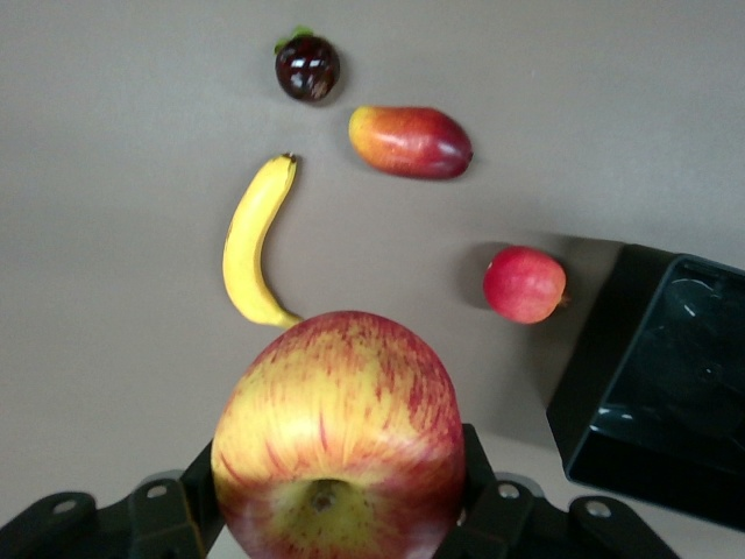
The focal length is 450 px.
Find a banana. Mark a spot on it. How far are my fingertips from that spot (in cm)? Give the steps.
Where the fingertips would meet: at (347, 455), depth ≈ 16.4 cm
Banana: at (249, 294), depth ≈ 48.5 cm
Forward = object depth - fingertip depth = 48.5 - 16.4 = 32.1 cm
Right of the fingertips ≈ -12.6 cm
Down from the fingertips ≈ -5.2 cm
Distance = sqrt(forward^2 + right^2 + down^2) = sqrt(32.1^2 + (-12.6)^2 + (-5.2)^2) = 34.9 cm
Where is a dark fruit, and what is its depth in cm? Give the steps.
Pixel: (306, 64)
Edge pixels: (283, 89), (329, 43)
Size in pixels = sqrt((329 - 283)^2 + (89 - 43)^2) = 65 px
True size ≈ 5.9 cm
Distance = focal length * true size / size in pixels = 450 * 5.9 / 65 = 40.8 cm
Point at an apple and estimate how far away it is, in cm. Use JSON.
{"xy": [340, 453], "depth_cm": 10.5}
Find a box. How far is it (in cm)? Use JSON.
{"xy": [645, 412], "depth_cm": 53.2}
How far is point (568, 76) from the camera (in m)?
0.44
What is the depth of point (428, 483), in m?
0.11
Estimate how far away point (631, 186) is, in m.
0.47
